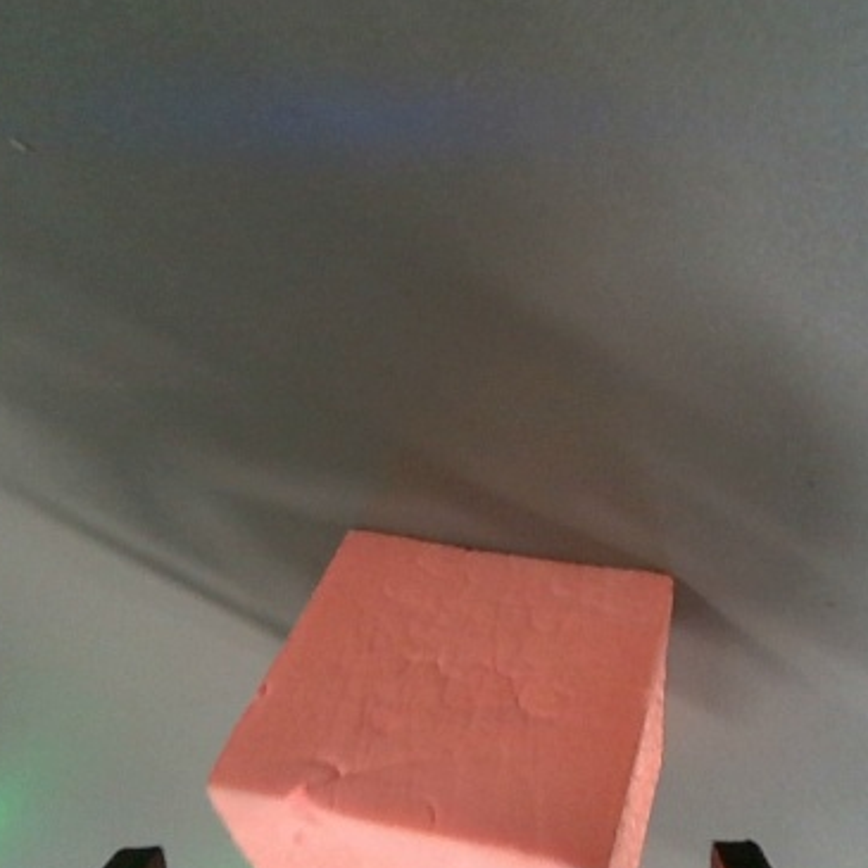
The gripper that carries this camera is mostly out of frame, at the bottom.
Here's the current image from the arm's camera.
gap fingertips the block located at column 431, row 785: 3.5 centimeters
